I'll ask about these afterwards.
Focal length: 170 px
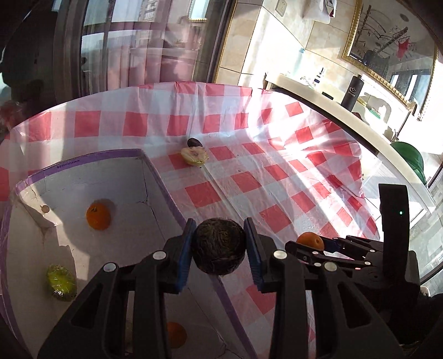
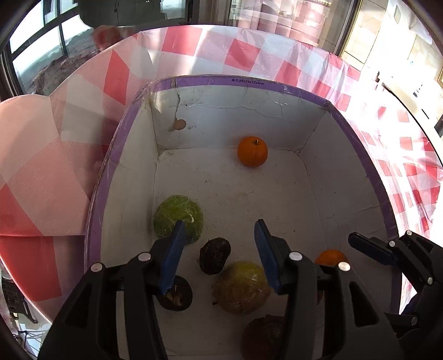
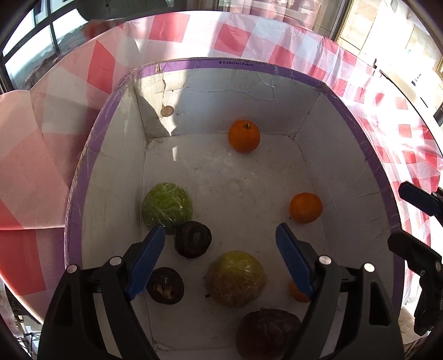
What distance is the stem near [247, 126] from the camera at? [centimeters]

21.2cm

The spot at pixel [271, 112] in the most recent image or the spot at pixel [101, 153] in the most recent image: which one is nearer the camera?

The spot at pixel [101, 153] in the most recent image

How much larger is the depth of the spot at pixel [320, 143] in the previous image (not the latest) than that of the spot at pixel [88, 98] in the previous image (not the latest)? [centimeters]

12.3cm

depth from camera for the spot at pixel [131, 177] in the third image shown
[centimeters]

16.7cm

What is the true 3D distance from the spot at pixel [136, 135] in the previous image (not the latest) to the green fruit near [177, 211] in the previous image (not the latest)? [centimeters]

8.8cm

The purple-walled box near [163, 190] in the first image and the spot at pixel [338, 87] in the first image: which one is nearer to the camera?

The purple-walled box near [163, 190] in the first image

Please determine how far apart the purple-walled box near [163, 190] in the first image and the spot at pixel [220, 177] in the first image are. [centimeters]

21.3cm

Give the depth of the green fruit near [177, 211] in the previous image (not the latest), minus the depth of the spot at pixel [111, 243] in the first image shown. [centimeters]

-4.6cm

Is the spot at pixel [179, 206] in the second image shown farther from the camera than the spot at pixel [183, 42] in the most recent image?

No

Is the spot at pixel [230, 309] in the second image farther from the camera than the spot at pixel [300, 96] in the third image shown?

No

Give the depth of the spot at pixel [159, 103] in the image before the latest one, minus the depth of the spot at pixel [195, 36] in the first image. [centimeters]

-30.5cm

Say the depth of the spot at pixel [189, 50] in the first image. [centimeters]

51.8cm

